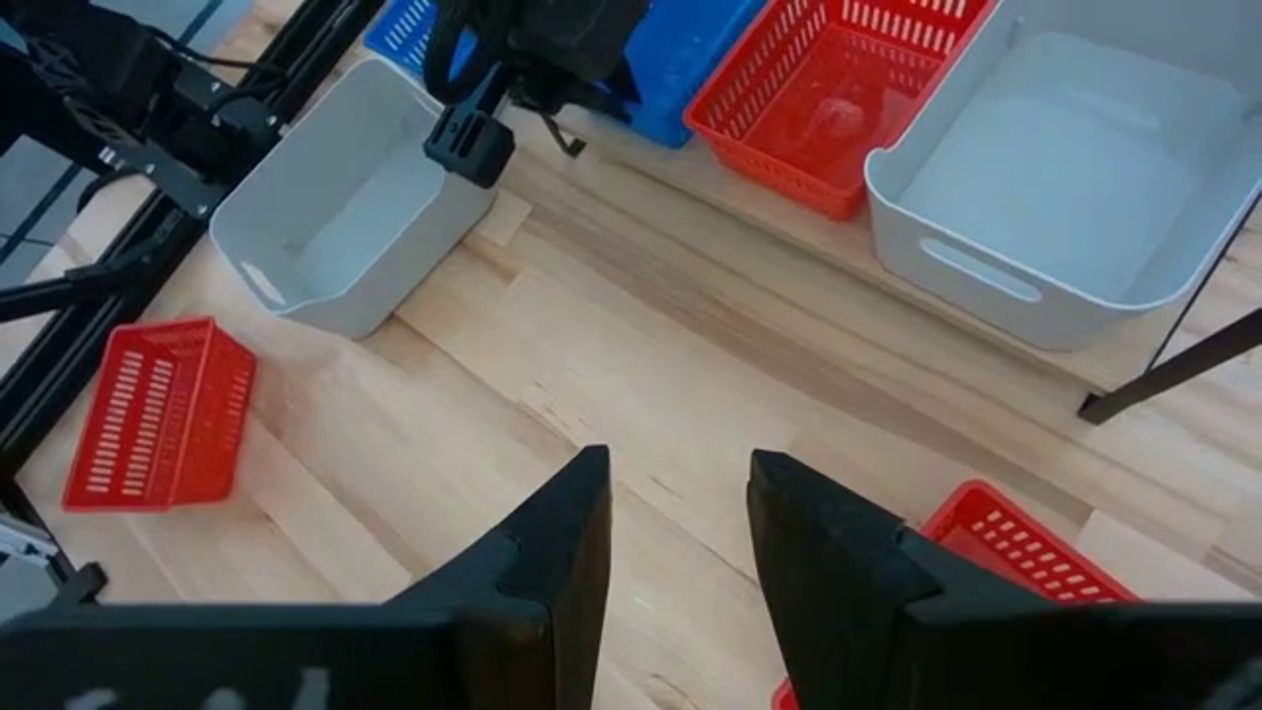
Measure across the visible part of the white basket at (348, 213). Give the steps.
Physical size: about 15.7 cm
Edge pixels: (283, 141), (423, 274)
Apparent size = sqrt((423 - 283)^2 + (274 - 141)^2) = 193 px
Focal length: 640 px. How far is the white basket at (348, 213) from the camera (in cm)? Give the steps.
Depth = focal length * physical size / apparent size = 640 * 15.7 / 193 = 52.1 cm
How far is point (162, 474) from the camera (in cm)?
54.1
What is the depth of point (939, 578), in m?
0.062
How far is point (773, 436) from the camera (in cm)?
40.4
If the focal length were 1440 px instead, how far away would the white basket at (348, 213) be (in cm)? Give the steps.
Depth = focal length * physical size / apparent size = 1440 * 15.7 / 193 = 117.1 cm
